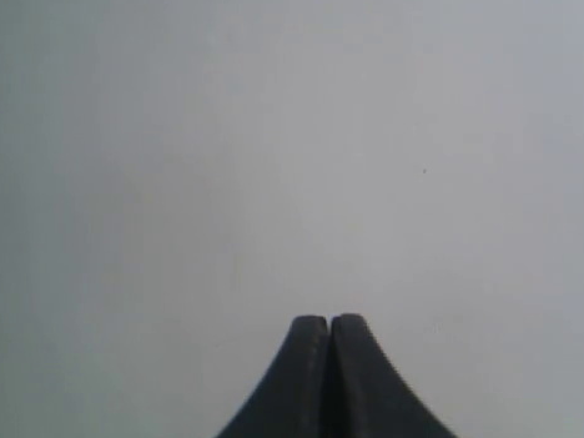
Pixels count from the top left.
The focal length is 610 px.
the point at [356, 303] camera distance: 28 in
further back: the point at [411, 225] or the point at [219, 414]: the point at [219, 414]
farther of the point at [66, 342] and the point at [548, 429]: the point at [66, 342]
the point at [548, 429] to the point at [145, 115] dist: 23 in
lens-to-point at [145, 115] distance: 30 in
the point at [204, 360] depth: 31 in
